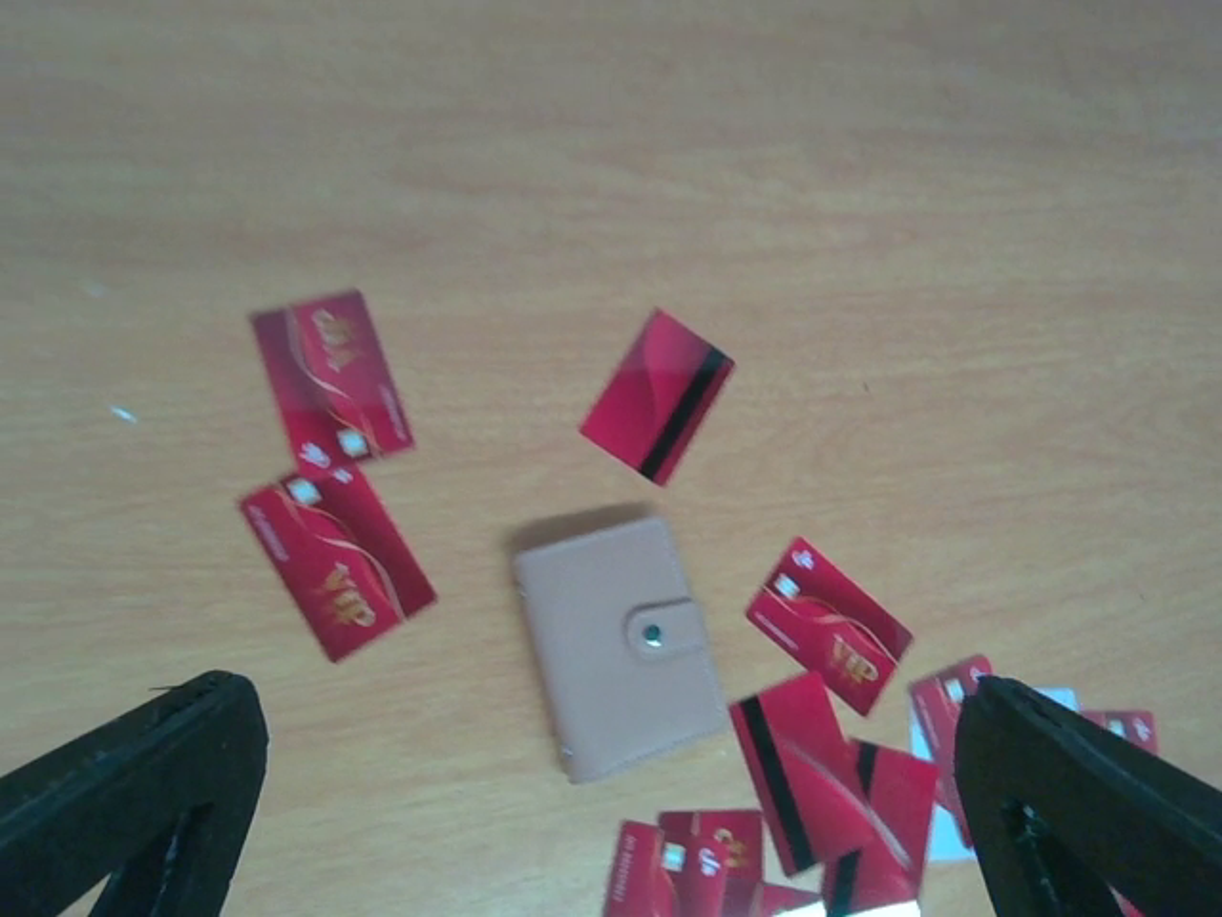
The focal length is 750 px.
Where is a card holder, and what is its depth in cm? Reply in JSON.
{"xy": [613, 612], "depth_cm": 34.5}
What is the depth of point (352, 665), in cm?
32.8
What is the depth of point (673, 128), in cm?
43.4
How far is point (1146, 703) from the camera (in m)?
0.428
